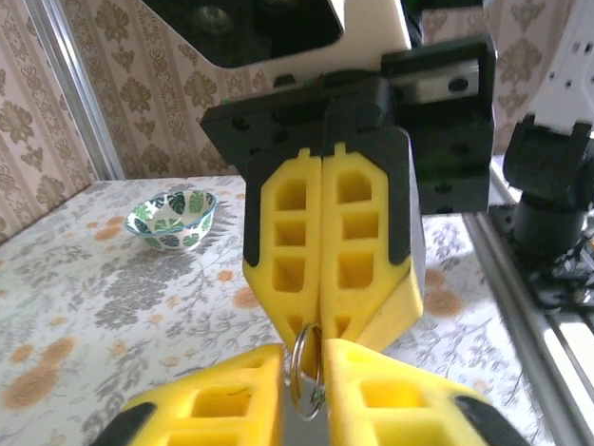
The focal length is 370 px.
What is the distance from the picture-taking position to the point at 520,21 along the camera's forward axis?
1.857ft

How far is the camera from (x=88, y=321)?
16.09 inches

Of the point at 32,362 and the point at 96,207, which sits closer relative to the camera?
the point at 32,362

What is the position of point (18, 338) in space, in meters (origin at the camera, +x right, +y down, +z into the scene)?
(-0.303, 0.125, 0.399)

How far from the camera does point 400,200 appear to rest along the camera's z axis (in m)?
0.100

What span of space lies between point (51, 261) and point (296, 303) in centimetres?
55.2

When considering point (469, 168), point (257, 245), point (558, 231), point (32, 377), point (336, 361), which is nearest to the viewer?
point (336, 361)

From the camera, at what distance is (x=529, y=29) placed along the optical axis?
0.569 meters

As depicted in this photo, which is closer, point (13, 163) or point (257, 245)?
point (257, 245)

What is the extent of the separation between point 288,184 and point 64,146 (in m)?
0.782

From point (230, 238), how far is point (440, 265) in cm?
28.1

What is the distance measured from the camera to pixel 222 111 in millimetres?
135

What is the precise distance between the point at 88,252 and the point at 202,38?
1.715 ft

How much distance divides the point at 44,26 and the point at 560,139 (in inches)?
32.61

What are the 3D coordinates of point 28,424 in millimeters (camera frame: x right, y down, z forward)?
(-224, 168, 306)

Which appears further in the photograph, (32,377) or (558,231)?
(558,231)

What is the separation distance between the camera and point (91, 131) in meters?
0.771

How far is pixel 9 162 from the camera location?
62.0 centimetres

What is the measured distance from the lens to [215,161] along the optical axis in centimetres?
78.5

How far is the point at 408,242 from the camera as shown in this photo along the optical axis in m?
0.096

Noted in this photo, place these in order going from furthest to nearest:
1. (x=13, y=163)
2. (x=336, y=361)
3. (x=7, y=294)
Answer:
(x=13, y=163) → (x=7, y=294) → (x=336, y=361)

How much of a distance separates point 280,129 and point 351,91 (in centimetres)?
2.7

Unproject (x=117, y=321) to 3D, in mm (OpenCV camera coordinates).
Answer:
(-197, 108, 403)
